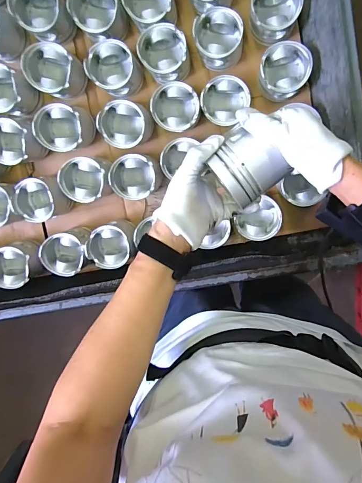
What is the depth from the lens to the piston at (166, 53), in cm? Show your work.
Edge pixels: (163, 22), (163, 83)
Actual size across the line of sight ≈ 12.2 cm
Size in the image = 83 - 22 = 61 px
Focal length ≈ 330 px
Distance = focal length × actual size / size in the image = 330 × 12.2 / 61 = 66.0 cm
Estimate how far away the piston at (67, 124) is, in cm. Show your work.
Edge pixels: (31, 127), (95, 127)
Actual size across the line of sight ≈ 13.1 cm
Size in the image = 95 - 31 = 64 px
Distance = focal length × actual size / size in the image = 330 × 13.1 / 64 = 67.5 cm
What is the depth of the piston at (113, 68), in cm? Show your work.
Edge pixels: (84, 68), (142, 68)
Actual size across the line of sight ≈ 11.7 cm
Size in the image = 142 - 84 = 58 px
Distance = focal length × actual size / size in the image = 330 × 11.7 / 58 = 66.6 cm
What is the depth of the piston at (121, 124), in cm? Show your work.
Edge pixels: (96, 125), (153, 125)
Actual size across the line of sight ≈ 12.0 cm
Size in the image = 153 - 96 = 57 px
Distance = focal length × actual size / size in the image = 330 × 12.0 / 57 = 69.5 cm
